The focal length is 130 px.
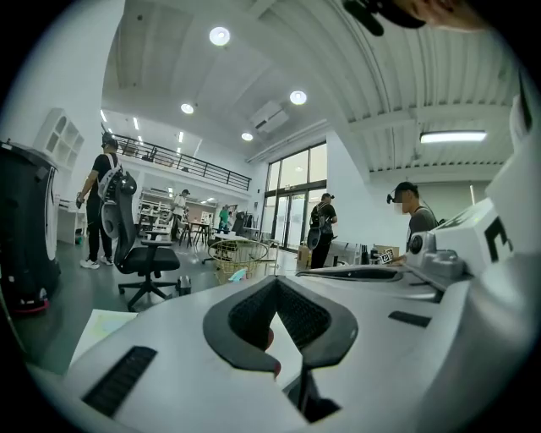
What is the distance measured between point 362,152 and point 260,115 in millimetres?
3910

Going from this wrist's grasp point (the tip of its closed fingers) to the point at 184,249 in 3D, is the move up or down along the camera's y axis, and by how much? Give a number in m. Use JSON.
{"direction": "down", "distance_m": 0.810}

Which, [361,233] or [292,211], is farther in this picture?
[292,211]

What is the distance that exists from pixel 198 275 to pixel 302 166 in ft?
15.902

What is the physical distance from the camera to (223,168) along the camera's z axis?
5.781m

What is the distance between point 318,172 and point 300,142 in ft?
4.905

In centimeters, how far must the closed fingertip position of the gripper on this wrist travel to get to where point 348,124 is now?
223.4

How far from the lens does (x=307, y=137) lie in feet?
14.264

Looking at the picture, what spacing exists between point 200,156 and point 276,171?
3759mm

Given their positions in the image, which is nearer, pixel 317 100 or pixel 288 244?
pixel 317 100

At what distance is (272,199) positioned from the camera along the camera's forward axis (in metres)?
5.641

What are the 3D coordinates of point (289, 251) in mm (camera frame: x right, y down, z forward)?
(650, 1361, 4611)

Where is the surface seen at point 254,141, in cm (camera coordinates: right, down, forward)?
(-90.9, -371.1, 586.5)

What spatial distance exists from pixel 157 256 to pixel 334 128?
247.2 cm

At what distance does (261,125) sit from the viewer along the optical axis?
4.072 metres

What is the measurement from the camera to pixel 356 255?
7.887ft

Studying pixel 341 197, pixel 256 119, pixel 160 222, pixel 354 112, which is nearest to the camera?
pixel 354 112

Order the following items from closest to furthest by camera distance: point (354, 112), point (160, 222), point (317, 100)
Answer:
point (317, 100), point (354, 112), point (160, 222)

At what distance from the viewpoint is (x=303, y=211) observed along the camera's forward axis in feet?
14.825

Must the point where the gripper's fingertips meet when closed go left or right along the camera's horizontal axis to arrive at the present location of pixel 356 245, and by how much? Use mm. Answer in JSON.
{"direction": "right", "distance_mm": 1754}

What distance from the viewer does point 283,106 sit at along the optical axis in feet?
12.111

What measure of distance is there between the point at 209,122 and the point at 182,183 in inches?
122.64

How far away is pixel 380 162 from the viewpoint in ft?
7.256

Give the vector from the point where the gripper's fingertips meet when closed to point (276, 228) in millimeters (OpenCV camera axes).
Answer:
(191, 517, 5163)

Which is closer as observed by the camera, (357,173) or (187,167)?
(357,173)

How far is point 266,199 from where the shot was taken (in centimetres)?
591.2

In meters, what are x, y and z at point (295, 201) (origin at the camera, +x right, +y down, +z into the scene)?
(0.905, -0.522, 4.860)
